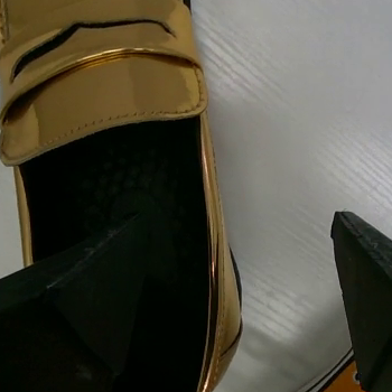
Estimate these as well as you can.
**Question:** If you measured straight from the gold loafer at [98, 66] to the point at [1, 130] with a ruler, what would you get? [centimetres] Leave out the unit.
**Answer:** 5

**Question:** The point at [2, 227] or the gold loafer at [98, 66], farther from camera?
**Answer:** point at [2, 227]

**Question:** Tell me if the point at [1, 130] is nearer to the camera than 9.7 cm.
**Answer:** no

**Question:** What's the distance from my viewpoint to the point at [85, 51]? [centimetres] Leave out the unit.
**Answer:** 16

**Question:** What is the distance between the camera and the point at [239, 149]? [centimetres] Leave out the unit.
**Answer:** 24

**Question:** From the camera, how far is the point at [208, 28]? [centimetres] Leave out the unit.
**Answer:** 23

